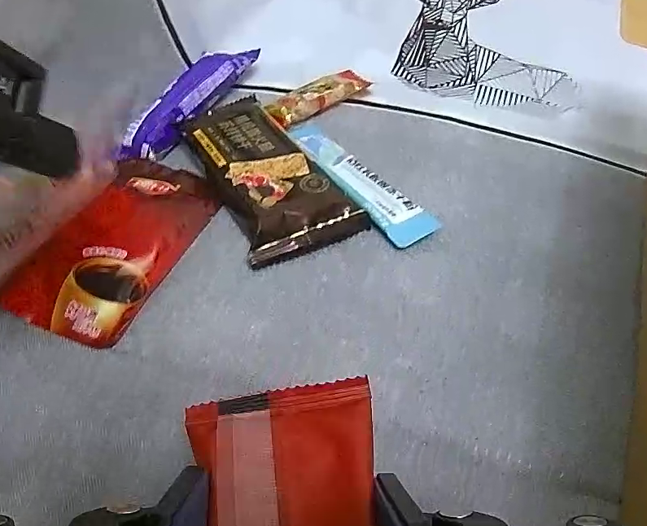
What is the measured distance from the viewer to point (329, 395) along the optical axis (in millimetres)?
139

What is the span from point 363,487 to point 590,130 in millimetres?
291

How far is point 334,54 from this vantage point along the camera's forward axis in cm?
39.7

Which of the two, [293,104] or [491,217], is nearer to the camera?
[491,217]

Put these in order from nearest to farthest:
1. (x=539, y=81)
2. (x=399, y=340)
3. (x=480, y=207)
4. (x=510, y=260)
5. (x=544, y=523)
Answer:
1. (x=544, y=523)
2. (x=399, y=340)
3. (x=510, y=260)
4. (x=480, y=207)
5. (x=539, y=81)

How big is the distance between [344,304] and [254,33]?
0.823 ft

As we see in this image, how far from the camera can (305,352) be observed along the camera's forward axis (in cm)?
23.0

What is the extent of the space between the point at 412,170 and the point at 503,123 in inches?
2.98

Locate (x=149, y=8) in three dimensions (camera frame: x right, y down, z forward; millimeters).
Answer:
(-99, -152, 325)

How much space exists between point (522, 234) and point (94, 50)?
0.24 m

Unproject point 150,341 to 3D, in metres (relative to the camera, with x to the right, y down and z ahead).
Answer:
(-0.070, 0.031, 0.237)

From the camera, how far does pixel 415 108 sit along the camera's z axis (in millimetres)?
352

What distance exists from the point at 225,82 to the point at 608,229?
0.23 m

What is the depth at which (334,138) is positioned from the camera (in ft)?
1.09

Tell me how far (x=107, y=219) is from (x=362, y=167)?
0.13m

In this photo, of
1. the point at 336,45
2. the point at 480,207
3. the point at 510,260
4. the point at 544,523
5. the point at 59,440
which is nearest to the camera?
the point at 544,523

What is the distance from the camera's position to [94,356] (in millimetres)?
233

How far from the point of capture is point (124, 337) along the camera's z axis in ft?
0.78

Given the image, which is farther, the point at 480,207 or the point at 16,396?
the point at 480,207

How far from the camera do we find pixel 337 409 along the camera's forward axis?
0.446 feet

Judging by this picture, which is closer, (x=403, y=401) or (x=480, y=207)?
(x=403, y=401)

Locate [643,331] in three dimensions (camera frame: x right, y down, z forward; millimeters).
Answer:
(135, 25, 230)

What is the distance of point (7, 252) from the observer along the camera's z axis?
25.7 centimetres
